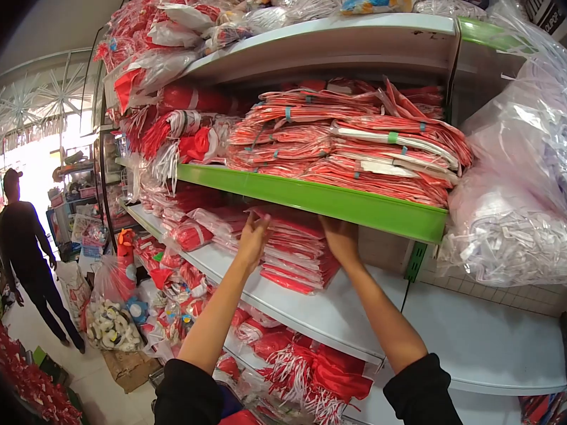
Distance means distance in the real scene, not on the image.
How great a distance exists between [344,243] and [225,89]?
611 mm

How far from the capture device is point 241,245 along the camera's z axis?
17.41 inches

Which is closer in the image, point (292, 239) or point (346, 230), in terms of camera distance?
point (346, 230)

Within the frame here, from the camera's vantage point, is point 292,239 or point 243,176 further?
point 292,239

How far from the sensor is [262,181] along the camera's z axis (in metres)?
0.379

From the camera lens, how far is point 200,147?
544 mm

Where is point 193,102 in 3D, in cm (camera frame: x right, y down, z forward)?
(-26.9, -32.5, 54.7)

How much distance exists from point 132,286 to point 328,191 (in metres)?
1.636

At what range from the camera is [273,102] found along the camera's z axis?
14.79 inches

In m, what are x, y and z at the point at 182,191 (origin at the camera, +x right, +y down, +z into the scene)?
(-0.399, -0.083, 0.789)

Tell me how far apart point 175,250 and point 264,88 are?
67.5 cm

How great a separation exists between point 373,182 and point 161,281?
1.173 m

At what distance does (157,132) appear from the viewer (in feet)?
1.661

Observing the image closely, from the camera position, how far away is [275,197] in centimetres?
36.9

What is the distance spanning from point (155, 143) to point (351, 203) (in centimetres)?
51.2

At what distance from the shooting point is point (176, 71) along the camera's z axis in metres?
0.422

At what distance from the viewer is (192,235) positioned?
0.687 meters

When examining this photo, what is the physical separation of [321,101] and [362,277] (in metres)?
0.320

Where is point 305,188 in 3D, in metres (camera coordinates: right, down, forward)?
(0.033, -0.036, 0.329)

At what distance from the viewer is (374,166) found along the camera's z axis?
1.014 feet
